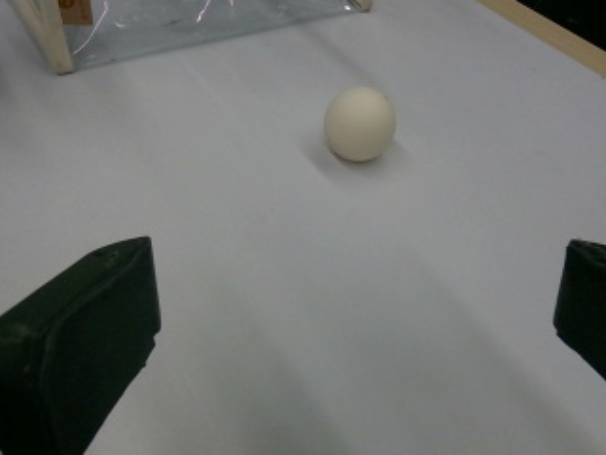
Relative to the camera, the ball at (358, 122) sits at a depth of 21.2 cm.
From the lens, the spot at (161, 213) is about 20.4 cm away.
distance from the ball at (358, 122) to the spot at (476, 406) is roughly 14.1 cm
